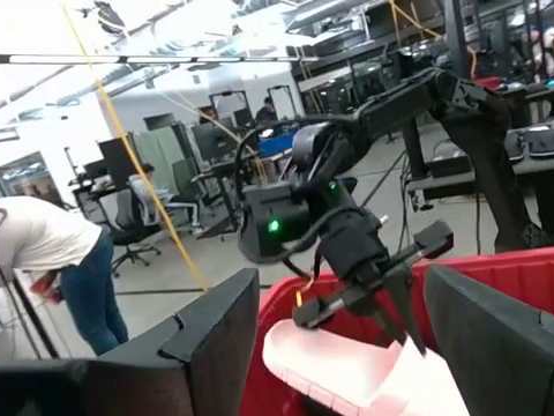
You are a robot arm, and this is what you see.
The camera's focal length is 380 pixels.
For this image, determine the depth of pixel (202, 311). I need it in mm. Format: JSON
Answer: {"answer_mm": 76}
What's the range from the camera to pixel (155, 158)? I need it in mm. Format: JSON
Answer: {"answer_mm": 5363}
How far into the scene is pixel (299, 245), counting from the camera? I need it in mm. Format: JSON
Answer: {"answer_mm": 392}
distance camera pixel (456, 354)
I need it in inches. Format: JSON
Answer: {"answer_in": 3.3}
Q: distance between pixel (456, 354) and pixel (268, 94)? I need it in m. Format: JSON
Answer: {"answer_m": 5.551}
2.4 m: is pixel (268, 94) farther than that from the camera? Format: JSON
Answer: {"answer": true}
